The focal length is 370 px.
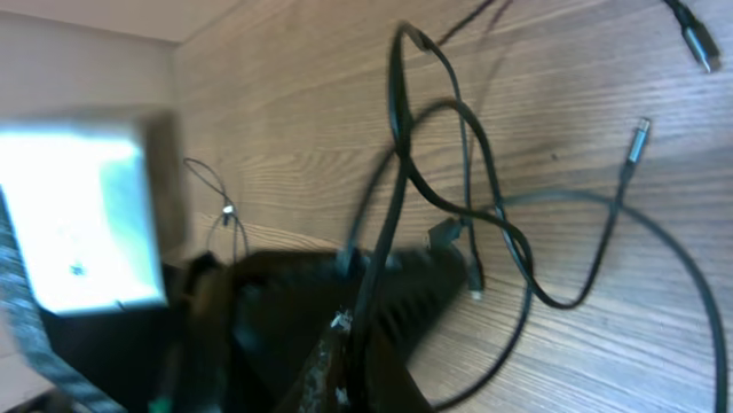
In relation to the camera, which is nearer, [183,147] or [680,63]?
[680,63]

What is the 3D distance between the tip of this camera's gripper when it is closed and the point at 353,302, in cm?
2.3

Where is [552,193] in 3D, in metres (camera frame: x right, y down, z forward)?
(0.155, -0.009, 0.304)

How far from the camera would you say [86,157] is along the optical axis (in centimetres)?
7.6

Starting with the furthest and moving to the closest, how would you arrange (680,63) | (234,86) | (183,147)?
(183,147) → (234,86) → (680,63)

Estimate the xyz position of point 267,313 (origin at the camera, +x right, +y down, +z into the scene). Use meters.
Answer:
(-0.029, 0.033, 0.111)

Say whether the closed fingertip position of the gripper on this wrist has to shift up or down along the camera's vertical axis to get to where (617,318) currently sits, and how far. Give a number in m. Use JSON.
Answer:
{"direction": "down", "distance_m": 0.052}

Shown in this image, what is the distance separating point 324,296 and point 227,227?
700 mm

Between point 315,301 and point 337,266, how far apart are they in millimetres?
18

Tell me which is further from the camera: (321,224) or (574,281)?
(321,224)

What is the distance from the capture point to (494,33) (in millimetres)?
321

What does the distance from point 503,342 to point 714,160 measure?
21.8 cm

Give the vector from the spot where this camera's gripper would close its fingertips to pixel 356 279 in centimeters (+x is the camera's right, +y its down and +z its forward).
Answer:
(-0.2, -0.9, 3.2)

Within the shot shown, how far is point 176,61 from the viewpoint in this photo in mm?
851

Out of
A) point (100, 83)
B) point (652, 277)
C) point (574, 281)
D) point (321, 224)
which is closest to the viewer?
point (652, 277)

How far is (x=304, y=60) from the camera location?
51.4 cm

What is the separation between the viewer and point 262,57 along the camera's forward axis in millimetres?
588

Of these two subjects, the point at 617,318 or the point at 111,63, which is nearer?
the point at 617,318

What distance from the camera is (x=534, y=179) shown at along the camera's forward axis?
31.3 centimetres

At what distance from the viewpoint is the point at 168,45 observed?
85.6 centimetres

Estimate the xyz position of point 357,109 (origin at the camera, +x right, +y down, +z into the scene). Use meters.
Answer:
(-0.006, -0.115, 0.451)

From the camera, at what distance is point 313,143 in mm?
523

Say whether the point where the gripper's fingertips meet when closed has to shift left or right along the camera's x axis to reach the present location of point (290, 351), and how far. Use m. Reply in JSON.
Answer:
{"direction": "left", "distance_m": 0.020}

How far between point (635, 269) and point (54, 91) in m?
0.970

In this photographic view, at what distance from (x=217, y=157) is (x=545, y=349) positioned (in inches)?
26.41

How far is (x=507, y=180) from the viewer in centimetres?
32.9
